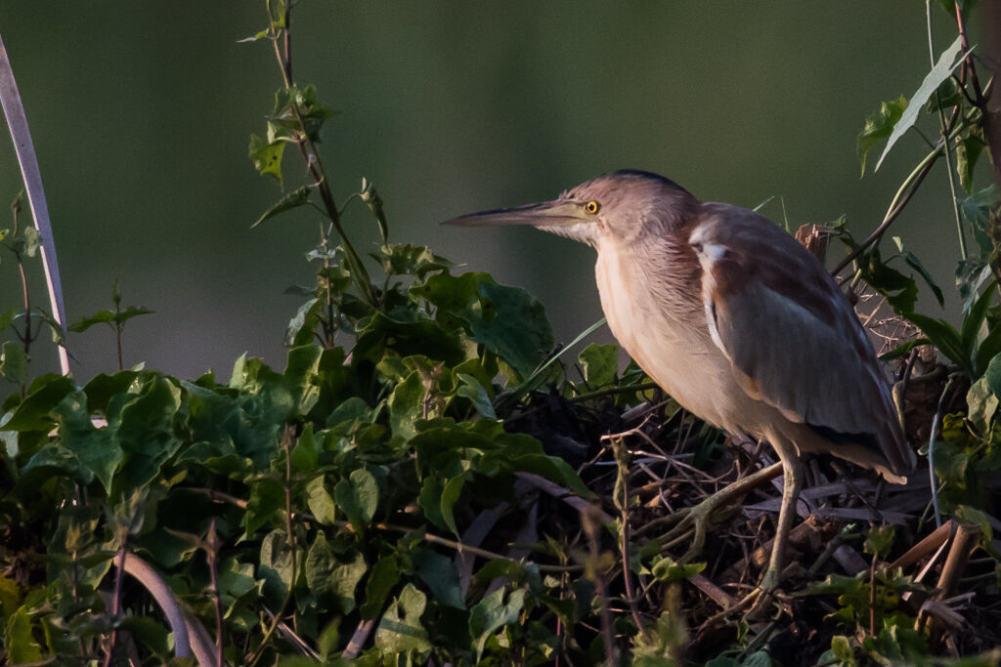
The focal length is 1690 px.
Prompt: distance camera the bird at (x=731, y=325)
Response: ~73.4 centimetres

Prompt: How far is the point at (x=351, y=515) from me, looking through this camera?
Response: ~62.1 centimetres

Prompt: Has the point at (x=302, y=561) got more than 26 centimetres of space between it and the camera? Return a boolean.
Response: true

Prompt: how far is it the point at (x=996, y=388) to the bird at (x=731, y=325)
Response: ~12.3 centimetres

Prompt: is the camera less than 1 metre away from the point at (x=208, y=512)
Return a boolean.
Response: true

